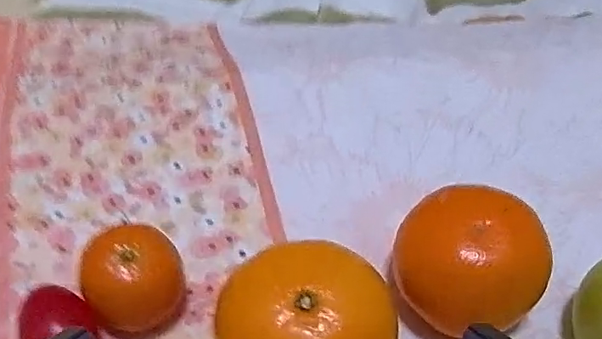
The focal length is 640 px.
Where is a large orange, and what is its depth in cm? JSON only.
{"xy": [306, 330], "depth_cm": 18.3}
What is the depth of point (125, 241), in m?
0.208
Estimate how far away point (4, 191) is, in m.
0.247
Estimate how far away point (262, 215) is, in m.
0.255
